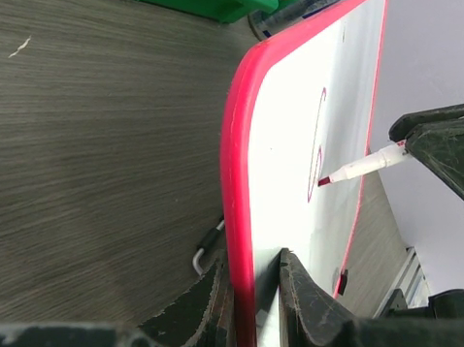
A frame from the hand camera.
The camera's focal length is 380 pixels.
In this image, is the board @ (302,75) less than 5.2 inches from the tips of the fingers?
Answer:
Yes
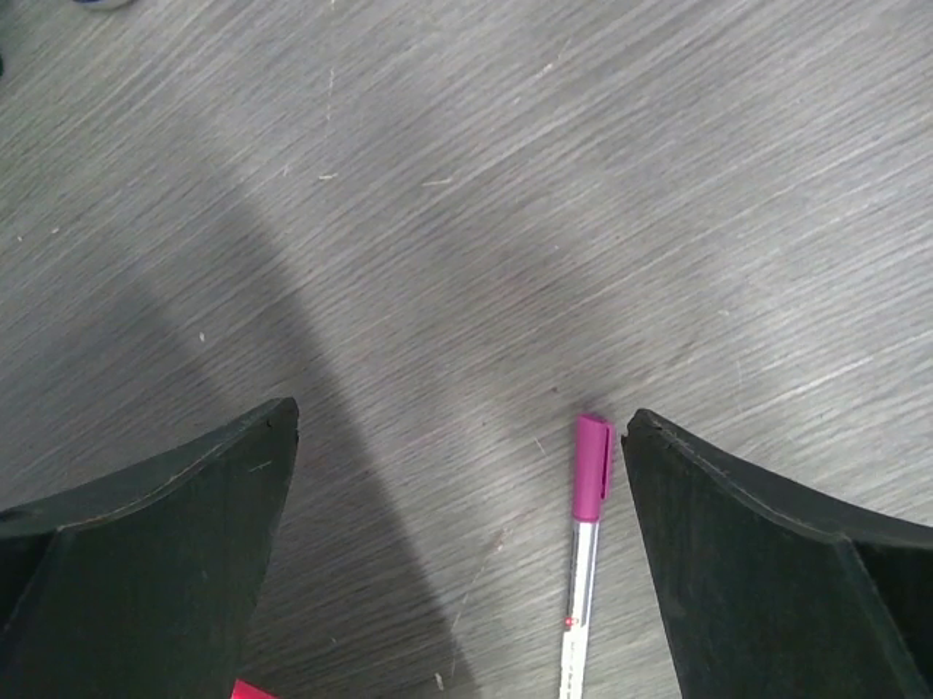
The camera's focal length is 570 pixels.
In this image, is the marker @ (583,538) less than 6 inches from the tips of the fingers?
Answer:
Yes
